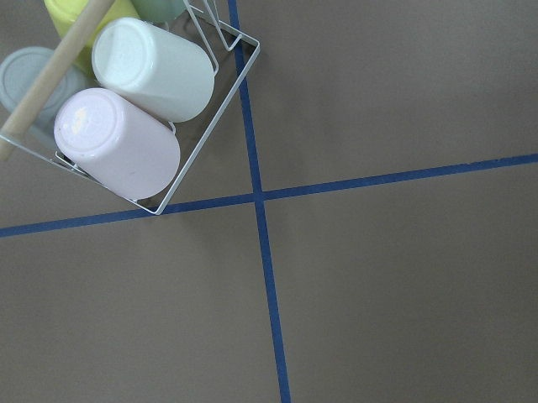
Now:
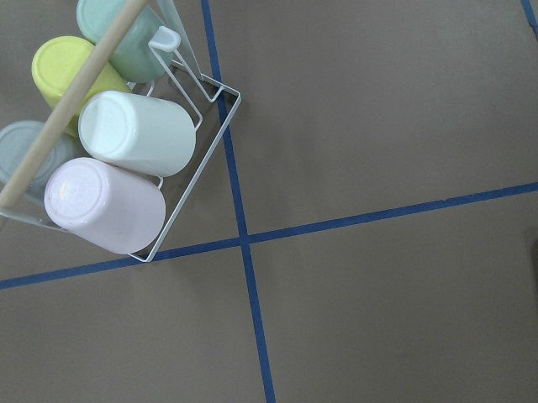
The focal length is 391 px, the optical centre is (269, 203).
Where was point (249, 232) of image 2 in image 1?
[263, 189]
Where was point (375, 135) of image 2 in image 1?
[399, 93]
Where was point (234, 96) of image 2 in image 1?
[253, 46]
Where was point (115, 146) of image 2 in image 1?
[131, 78]
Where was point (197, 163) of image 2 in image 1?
[211, 115]
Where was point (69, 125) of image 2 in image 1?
[80, 56]
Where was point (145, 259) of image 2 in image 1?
[154, 211]
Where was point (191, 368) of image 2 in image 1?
[198, 324]
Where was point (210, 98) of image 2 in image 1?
[228, 46]
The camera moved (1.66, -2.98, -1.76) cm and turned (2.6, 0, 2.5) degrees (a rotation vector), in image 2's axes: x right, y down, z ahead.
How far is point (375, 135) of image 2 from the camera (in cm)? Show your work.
In image 1: (399, 93)
Lens distortion: small
With the camera's turn undone = (399, 93) rotated by (-2.6, 0, -2.5) degrees = (393, 106)
Disparity in y = 106 − 135 = -29 px
Pixels from centre = 106 − 203 = -97 px
Depth = (focal length × move down − pixels from centre × move ahead) / disparity = (391 × (-2.98) − (-97) × (-1.76)) / (-29) = (-1165.18 − 170.72) / (-29) = -1335.9 / (-29) = 46.1 cm
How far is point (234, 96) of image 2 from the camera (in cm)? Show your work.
In image 1: (253, 46)
Lens distortion: small
With the camera's turn undone = (253, 46) rotated by (-2.6, 0, -2.5) degrees = (247, 67)
Disparity in y = 67 − 96 = -29 px
Pixels from centre = 67 − 203 = -136 px
Depth = (focal length × move down − pixels from centre × move ahead) / disparity = (391 × (-2.98) − (-136) × (-1.76)) / (-29) = (-1165.18 − 239.36) / (-29) = -1404.54 / (-29) = 48.4 cm
